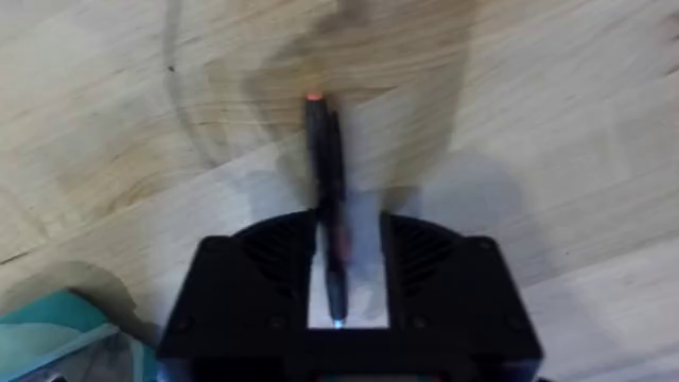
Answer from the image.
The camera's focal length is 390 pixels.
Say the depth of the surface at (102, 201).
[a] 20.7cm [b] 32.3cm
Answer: [a]
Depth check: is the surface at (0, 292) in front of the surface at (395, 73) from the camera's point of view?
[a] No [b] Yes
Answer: [a]
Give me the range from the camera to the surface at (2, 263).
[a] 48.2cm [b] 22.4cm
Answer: [b]
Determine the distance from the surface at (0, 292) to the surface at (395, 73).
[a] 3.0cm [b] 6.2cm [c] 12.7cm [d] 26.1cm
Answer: [d]
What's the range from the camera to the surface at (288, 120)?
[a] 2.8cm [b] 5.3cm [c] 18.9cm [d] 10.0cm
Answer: [c]
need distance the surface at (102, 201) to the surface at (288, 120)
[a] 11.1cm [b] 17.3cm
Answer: [a]
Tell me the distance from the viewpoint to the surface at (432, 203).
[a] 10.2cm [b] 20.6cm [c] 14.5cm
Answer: [b]
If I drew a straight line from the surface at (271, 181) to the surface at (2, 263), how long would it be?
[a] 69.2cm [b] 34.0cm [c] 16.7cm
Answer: [c]
